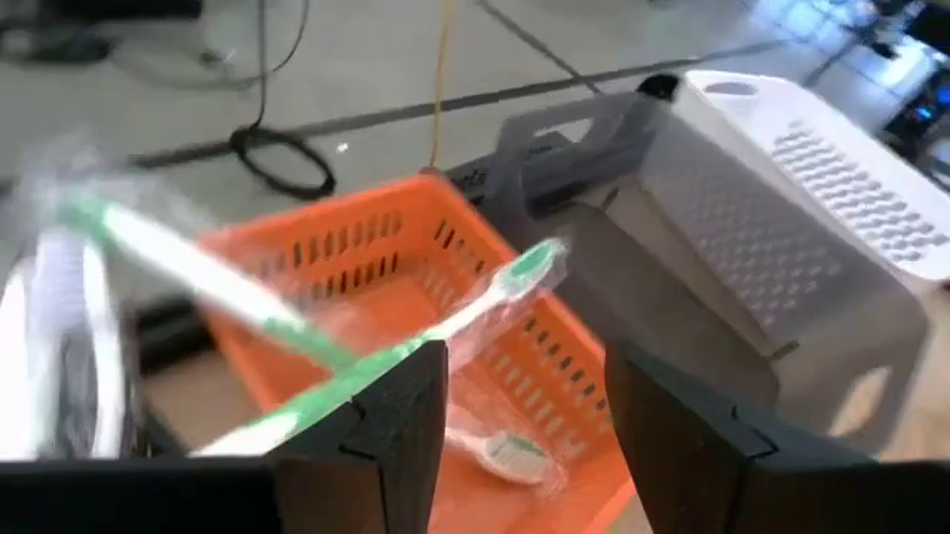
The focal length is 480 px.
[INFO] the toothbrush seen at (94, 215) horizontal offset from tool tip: left: 11.4 centimetres
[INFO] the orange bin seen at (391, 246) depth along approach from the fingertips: 12.2 centimetres
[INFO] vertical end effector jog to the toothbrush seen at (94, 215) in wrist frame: up: 2.6 centimetres
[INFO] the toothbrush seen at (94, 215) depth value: 12.9 centimetres
